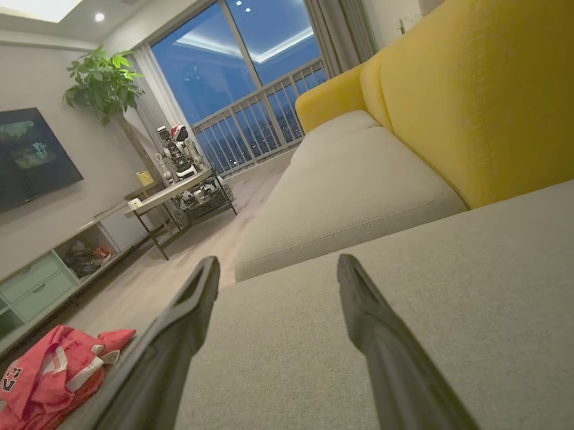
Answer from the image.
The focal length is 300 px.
Give the depth of the garment seen at <58, 365> relative to the camera. Report lengths in metres. Roughly is fine.
0.4
Which has the larger distance to the camera, point <72, 110> or point <272, 153>?
point <272, 153>
what is distance of point <104, 183> to the camera
Report lengths in metres. Roughly is fine.
3.1
Give me the depth of point <523, 240>. Report lengths in metres. Roughly is fine.
0.3
Depth ordering question: point <446, 63> in front of point <147, 270> relative to the camera?
Yes
